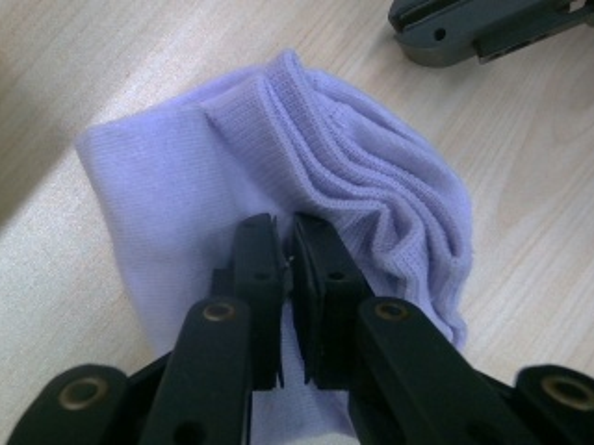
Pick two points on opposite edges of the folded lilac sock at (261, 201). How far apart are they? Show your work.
Real size ≈ 8.1 cm
Edge pixels: (102, 205), (466, 196)
Size in the image = √((466 - 102)² + (205 - 196)²) = 364 px
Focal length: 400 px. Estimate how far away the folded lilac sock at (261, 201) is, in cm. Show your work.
Depth = focal length · real size / size in the image = 400 · 8.1 / 364 = 8.9 cm
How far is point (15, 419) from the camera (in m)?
0.103
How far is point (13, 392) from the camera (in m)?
0.103
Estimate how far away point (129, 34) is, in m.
0.111
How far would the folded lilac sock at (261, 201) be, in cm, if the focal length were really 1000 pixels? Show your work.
Depth = focal length · real size / size in the image = 1000 · 8.1 / 364 = 22.3 cm
